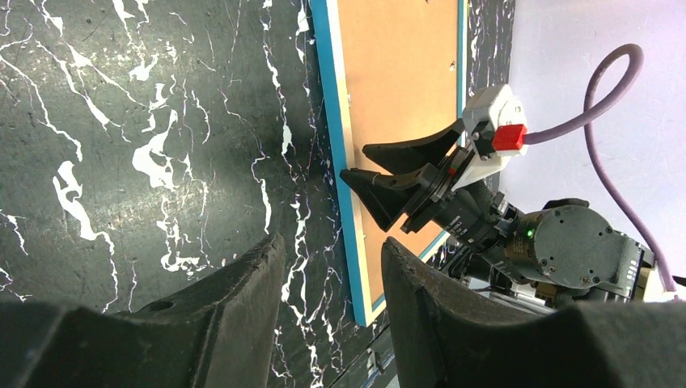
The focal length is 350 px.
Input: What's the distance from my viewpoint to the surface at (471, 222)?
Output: 12.3 inches.
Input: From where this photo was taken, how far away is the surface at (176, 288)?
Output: 10.9 inches.
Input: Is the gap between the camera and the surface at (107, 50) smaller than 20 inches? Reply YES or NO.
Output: YES.
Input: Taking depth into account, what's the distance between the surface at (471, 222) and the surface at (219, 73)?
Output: 9.7 inches.
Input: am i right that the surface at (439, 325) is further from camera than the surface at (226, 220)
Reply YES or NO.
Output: NO.
